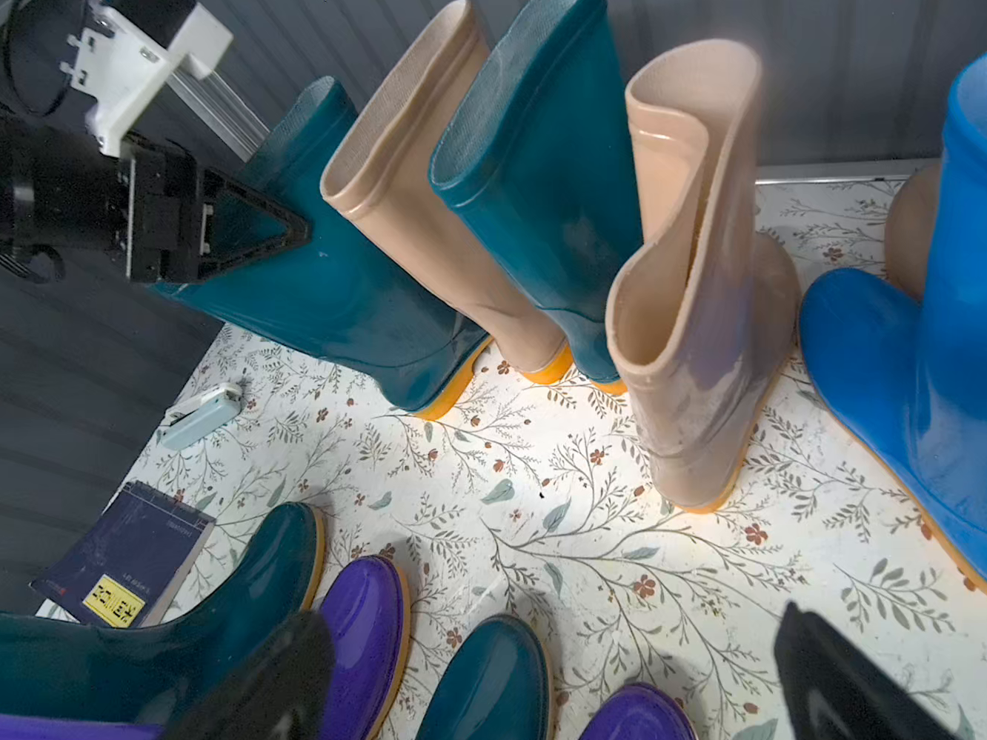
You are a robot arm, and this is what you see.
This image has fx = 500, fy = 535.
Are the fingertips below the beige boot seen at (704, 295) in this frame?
Yes.
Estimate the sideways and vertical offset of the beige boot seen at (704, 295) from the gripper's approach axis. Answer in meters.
0.049 to the right, 0.028 up
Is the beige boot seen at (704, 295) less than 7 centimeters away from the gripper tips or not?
No.
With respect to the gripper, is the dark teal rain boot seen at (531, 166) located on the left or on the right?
left
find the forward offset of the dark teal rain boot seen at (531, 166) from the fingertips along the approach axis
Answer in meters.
0.229
